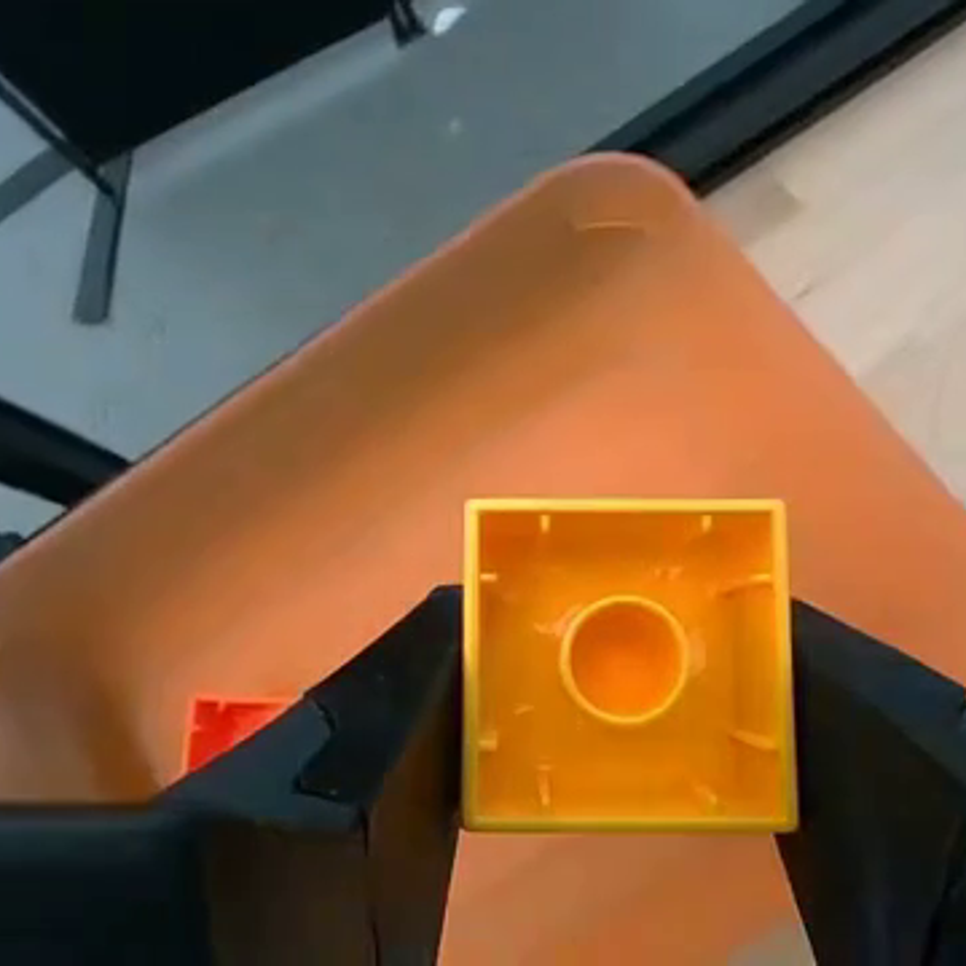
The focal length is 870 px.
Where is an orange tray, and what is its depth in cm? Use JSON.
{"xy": [580, 360], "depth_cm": 22.1}
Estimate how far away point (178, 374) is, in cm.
127.3
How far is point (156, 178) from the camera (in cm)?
137.1
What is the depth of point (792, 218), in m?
0.222
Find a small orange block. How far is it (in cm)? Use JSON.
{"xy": [629, 645], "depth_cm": 8.7}
